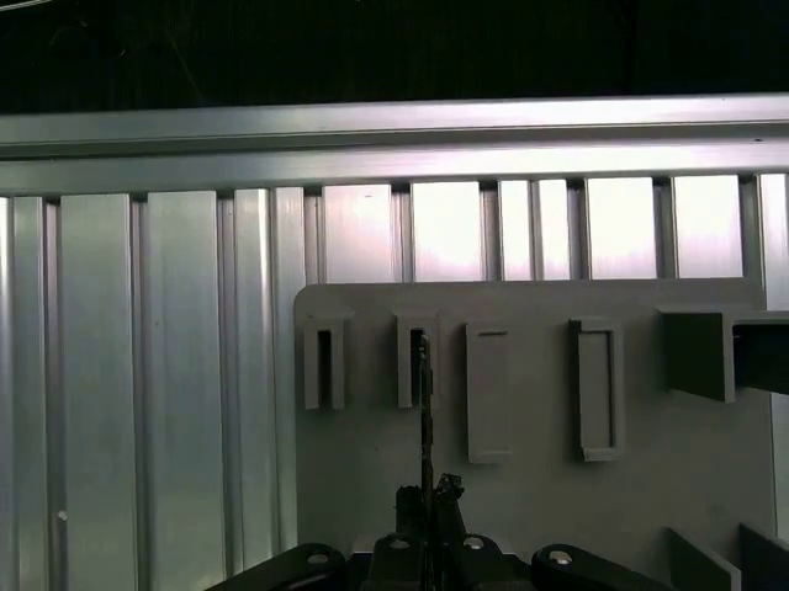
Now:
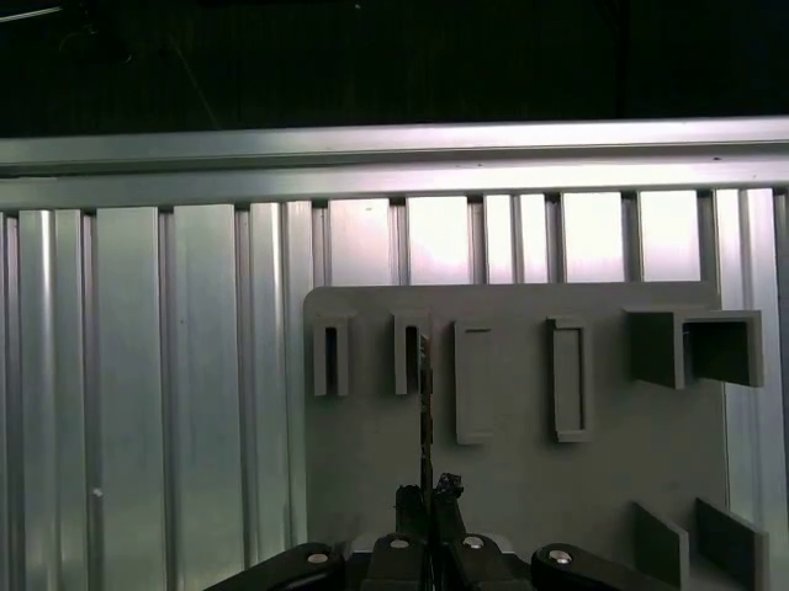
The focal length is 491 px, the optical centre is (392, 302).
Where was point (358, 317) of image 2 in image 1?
[355, 318]
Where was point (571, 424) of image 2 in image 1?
[599, 440]
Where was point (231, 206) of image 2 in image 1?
[212, 193]
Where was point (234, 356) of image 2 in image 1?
[216, 362]
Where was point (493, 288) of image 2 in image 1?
[509, 286]
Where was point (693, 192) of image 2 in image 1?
[734, 177]
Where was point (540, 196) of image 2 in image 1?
[561, 182]
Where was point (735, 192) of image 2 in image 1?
[781, 177]
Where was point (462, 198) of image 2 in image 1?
[474, 184]
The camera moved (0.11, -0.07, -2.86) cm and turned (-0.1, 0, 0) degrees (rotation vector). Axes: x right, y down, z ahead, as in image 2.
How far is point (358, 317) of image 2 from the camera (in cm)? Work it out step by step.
Match in image 1: (355, 318)
Lens distortion: small
Corrected for the turn = (355, 318) rotated by (0.1, 0, 0) degrees = (355, 317)
Parallax in x = 355 - 358 = -3 px, too small to triangulate
Depth ~ 24.1 cm
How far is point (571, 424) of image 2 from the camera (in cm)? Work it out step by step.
Match in image 1: (599, 440)
Lens distortion: small
Corrected for the turn = (599, 440) rotated by (0.1, 0, 0) degrees = (599, 439)
Parallax in x = 599 - 571 = 28 px
Pixels from centre = 599 - 392 = 207 px
Depth = (focal length * move right - pixels from centre * move ahead) / parallax = (491 * 0.11 - 207 * (-2.86)) / 28 = (54.01 - (-592.02)) / 28 = 646.03 / 28 = 23.1 cm
